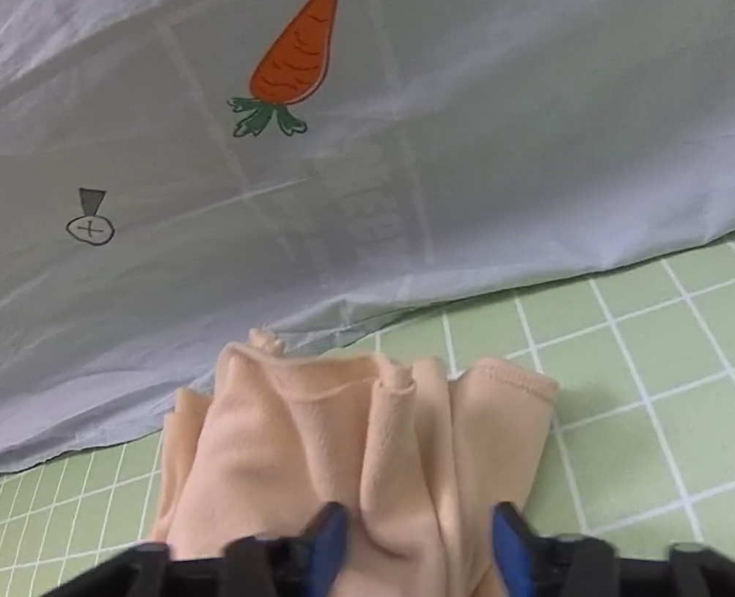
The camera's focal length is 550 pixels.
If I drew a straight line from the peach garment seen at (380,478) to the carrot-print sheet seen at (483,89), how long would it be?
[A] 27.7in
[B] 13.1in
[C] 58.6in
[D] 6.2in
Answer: D
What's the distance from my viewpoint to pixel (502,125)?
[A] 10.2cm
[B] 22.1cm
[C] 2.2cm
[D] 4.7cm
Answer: B
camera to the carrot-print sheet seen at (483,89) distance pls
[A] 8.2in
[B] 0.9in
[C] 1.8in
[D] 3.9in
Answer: A
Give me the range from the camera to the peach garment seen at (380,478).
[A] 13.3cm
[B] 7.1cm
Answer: A
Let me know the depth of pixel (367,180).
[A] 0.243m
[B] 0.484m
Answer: A
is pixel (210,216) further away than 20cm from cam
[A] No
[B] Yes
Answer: B
